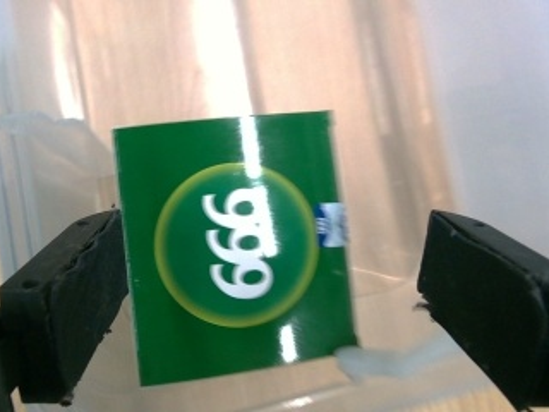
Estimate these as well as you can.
[INFO] depth at the surface at (397, 102): 23.3 cm.
[INFO] range to the surface at (208, 30): 20.9 cm.
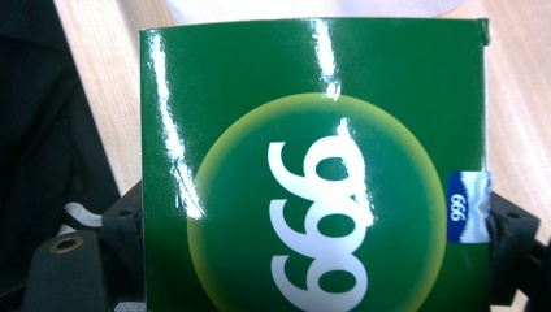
[INFO] depth at the surface at (229, 199): 6.4 cm.
[INFO] range to the surface at (155, 297): 6.6 cm.
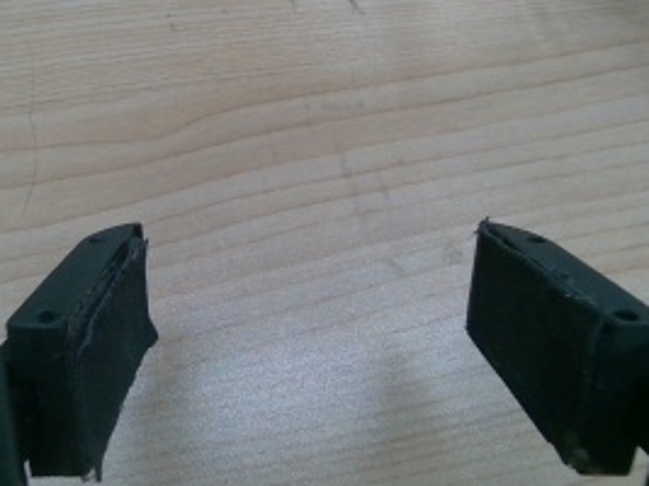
[INFO] depth at the surface at (606, 307): 7.3 cm.
[INFO] range to the surface at (258, 164): 14.8 cm.
